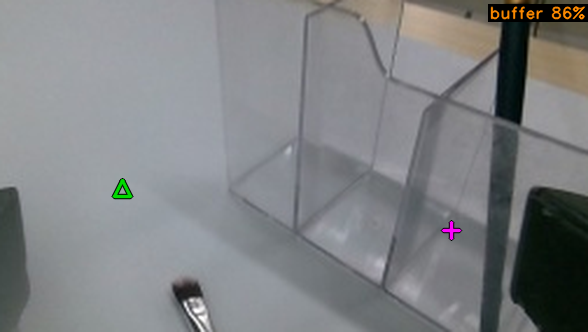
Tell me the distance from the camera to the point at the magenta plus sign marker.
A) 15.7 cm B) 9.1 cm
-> A) 15.7 cm
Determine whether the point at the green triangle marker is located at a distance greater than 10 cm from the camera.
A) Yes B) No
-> A) Yes
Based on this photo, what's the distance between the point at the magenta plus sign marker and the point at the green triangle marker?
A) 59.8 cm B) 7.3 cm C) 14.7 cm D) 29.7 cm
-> C) 14.7 cm
